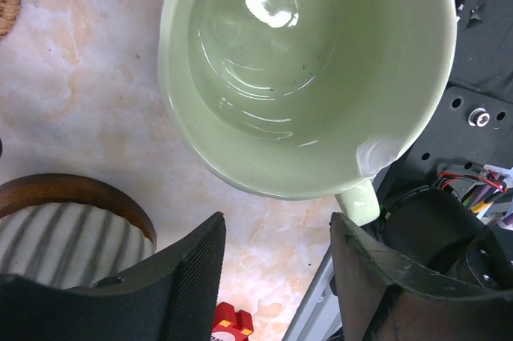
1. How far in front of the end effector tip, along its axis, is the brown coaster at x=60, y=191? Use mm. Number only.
32
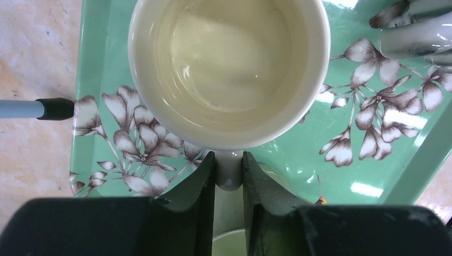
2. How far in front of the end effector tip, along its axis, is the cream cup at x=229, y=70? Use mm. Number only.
27
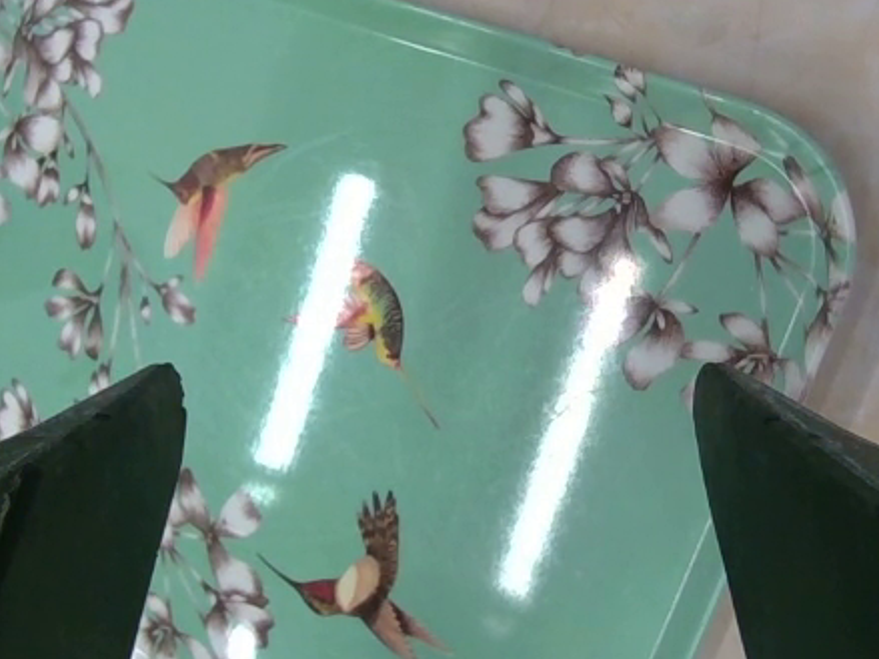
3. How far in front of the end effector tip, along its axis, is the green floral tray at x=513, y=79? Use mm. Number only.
161
